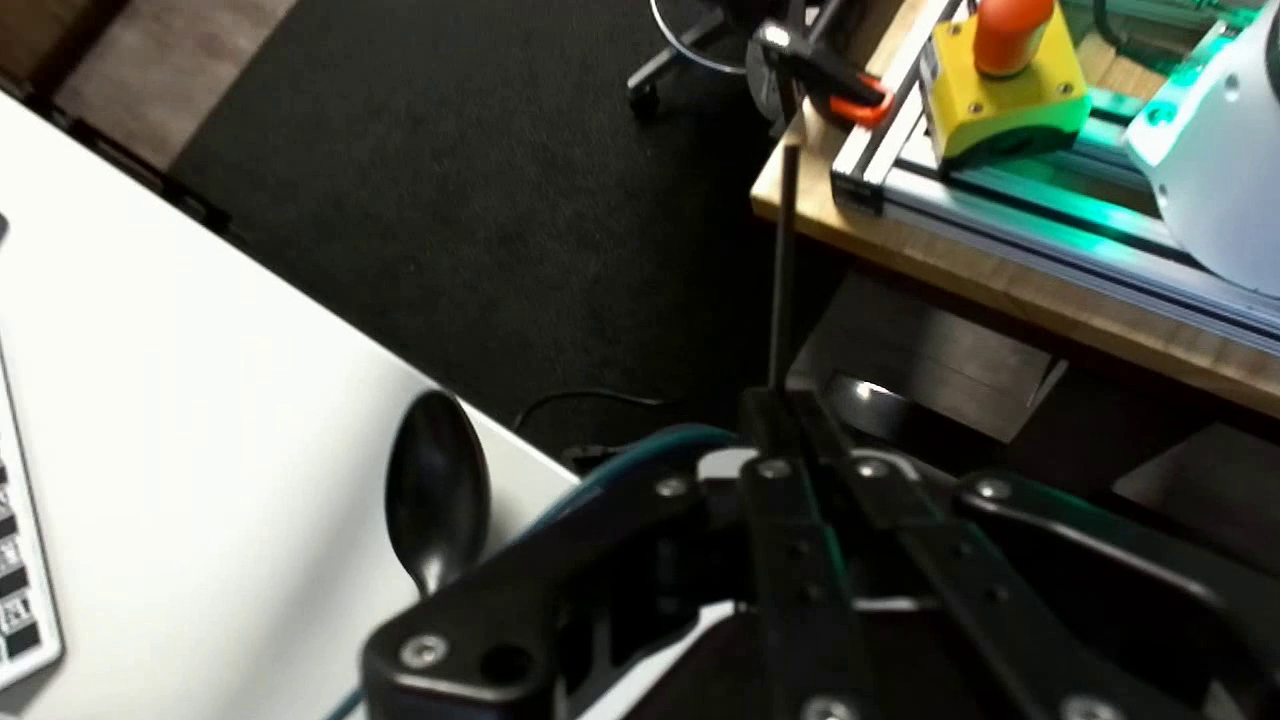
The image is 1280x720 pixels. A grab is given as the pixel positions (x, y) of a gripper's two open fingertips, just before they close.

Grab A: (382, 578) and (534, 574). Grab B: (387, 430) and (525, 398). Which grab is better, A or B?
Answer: B

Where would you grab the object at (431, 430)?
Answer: [[379, 508], [529, 478]]

